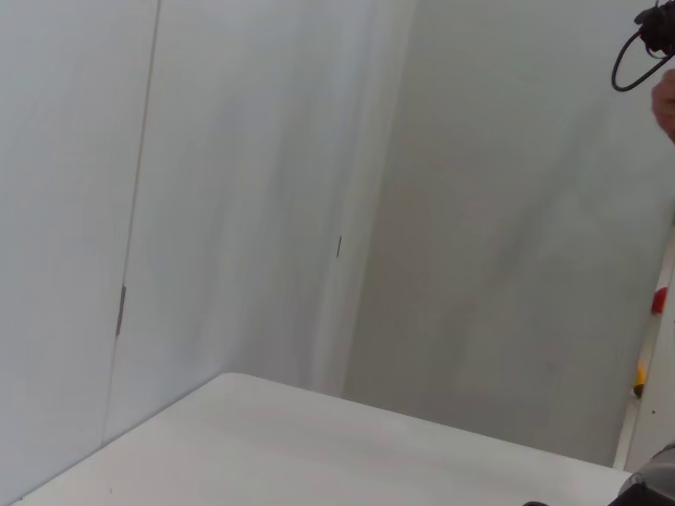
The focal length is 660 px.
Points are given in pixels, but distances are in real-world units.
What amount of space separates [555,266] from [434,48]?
583mm

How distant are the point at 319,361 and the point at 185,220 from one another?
0.730 metres

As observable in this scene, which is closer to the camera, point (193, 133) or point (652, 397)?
point (193, 133)

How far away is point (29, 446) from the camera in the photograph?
1.532 ft

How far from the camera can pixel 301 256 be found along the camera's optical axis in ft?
3.333

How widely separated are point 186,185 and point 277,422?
0.869 feet

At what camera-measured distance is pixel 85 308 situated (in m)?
0.496

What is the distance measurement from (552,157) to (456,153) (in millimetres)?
216

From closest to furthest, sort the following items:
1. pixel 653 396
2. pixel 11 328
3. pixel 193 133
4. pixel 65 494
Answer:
pixel 11 328 < pixel 65 494 < pixel 193 133 < pixel 653 396

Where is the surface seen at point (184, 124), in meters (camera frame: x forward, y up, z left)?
(0.585, 0.113, 0.135)

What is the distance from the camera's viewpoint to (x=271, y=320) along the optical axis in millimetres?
943

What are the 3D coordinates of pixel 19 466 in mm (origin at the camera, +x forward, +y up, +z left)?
(459, -147, 220)

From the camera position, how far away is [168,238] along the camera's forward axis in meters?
0.598

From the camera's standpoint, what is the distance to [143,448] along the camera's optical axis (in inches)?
22.85

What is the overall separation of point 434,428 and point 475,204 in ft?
2.928

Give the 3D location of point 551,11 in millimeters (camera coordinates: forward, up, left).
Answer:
(1521, 547, -483)

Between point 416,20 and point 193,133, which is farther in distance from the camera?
point 416,20

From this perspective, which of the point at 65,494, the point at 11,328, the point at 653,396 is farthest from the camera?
the point at 653,396

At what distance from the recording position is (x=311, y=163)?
3.201 feet

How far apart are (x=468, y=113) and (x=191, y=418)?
112.4cm

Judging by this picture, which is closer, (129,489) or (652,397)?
(129,489)

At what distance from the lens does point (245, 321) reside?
0.837m

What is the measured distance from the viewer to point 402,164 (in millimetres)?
1599
